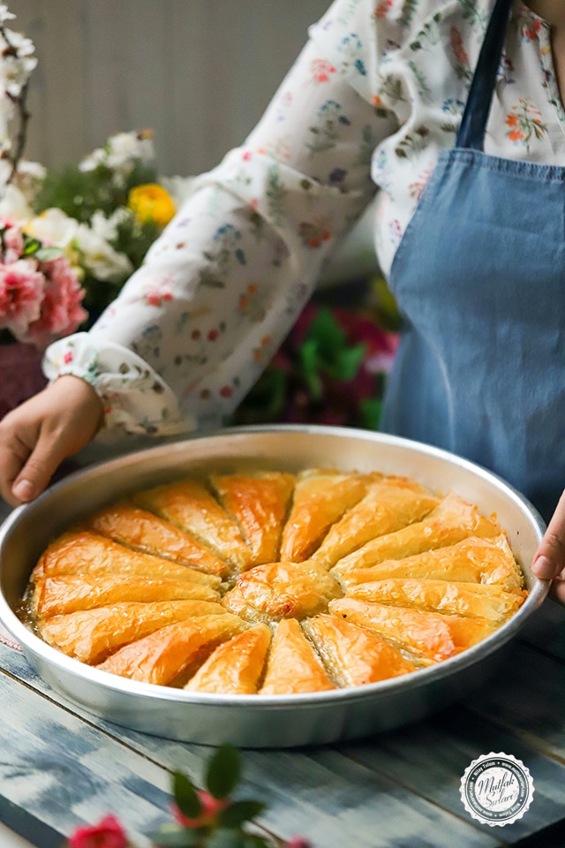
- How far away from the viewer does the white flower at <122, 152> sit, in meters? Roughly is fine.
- 1.31 m
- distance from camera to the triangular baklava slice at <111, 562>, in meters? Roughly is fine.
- 1.00 m
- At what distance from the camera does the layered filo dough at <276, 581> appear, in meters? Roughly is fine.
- 0.96 m
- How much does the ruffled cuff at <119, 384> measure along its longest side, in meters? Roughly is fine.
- 0.13 m
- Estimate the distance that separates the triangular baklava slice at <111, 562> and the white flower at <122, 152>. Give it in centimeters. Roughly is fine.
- 48 cm
